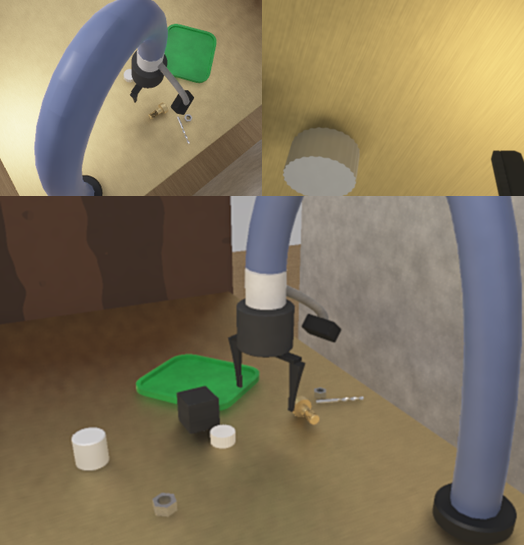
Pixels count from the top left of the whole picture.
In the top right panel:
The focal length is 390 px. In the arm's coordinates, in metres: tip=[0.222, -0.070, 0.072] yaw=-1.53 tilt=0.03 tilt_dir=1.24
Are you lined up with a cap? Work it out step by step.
Cap: pixel (322, 163)
Spot straight below the gripper: (358, 50)
Error right in the image ≈ -0.018 m
Error up in the image ≈ -0.052 m
Image right, in the arm's axes = (cos(yaw), sin(yaw)) = (cos(-1.53), sin(-1.53)) = (0.041, -0.999)
Image up, in the arm's axes = (-sin(yaw), cos(yaw)) = (0.999, 0.041)
Move = error right * image right + error up * image up = -0.018 * (0.041, -0.999) + (-0.052) * (0.999, 0.041) = (-0.053, 0.016) m
Target = tip + move = (0.222, -0.070) + (-0.053, 0.016) = (0.169, -0.054) m
Distance to move = sqrt((-0.053)^2 + 0.016^2) = 0.055 m
Lined up (within 0.02 m)? 0.055 >= 0.02, so no
